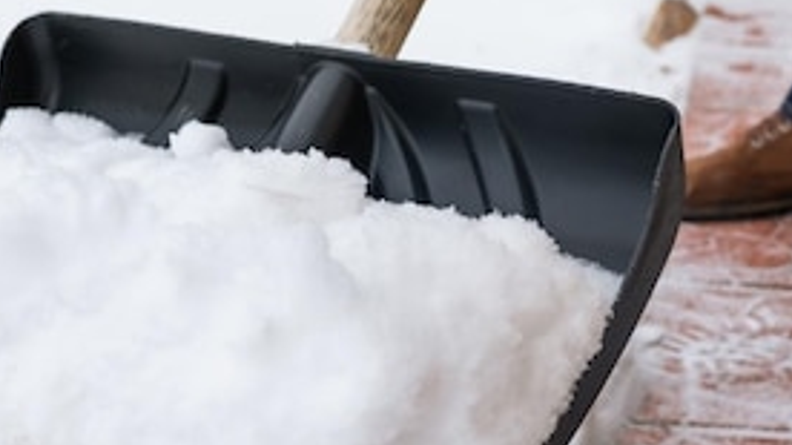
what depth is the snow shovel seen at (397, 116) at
~167.1 centimeters
